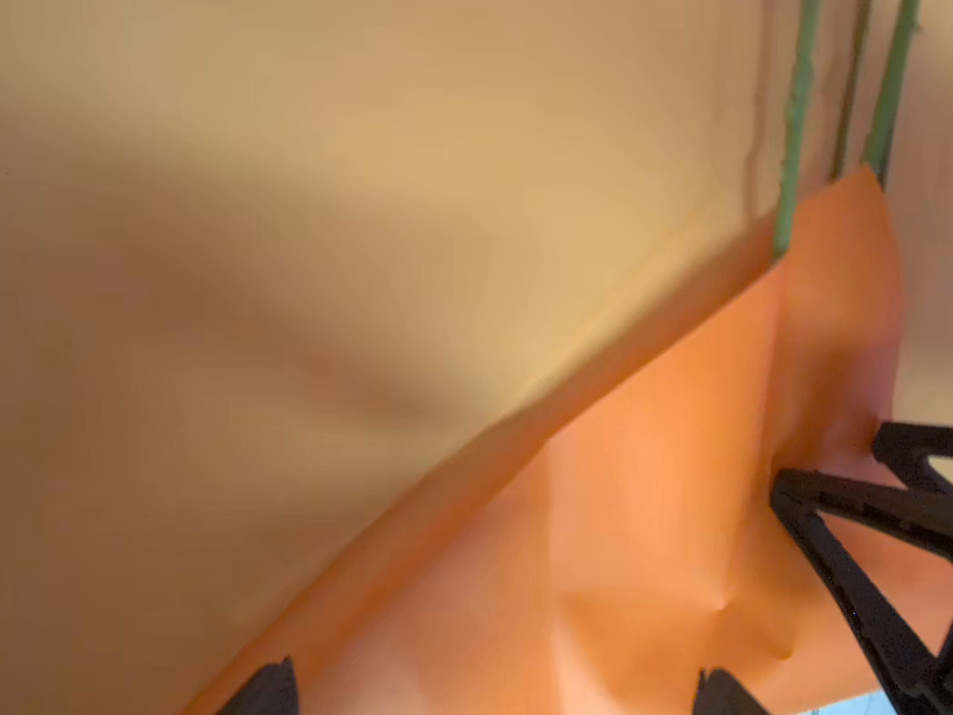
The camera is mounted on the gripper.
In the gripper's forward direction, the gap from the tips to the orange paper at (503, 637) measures 3.3 centimeters.
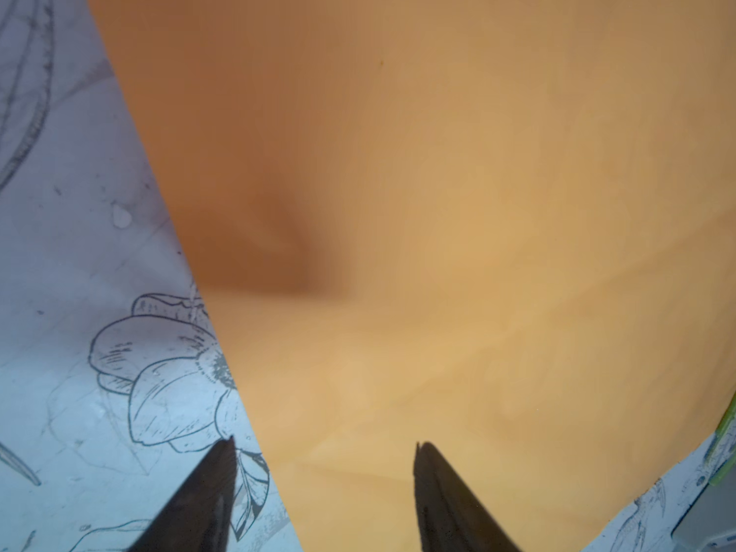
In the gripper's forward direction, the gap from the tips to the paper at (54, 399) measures 1.7 centimeters.
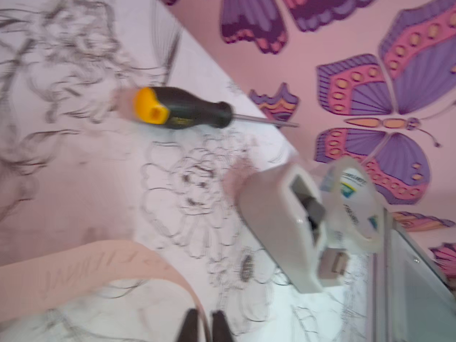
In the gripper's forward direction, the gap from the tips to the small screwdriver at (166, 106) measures 12.4 centimeters.
